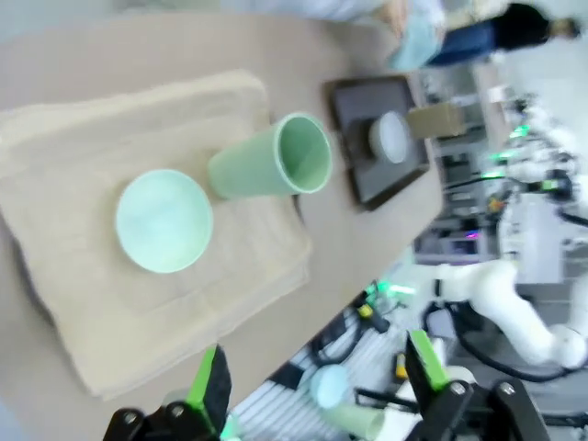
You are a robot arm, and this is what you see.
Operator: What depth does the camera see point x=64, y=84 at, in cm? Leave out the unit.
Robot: 31.8
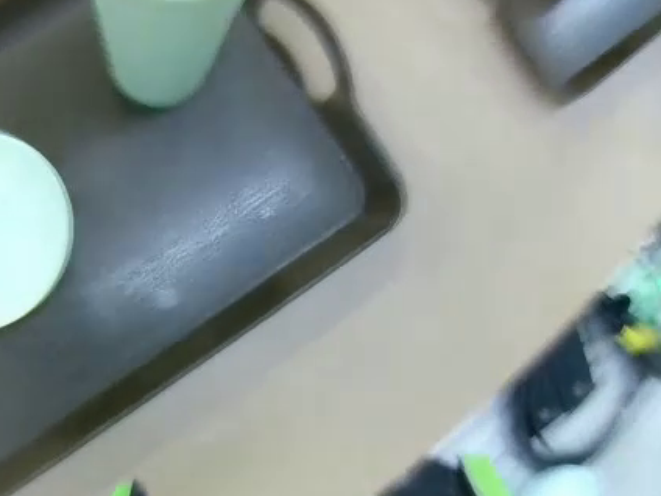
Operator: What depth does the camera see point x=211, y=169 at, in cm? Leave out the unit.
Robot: 37.0
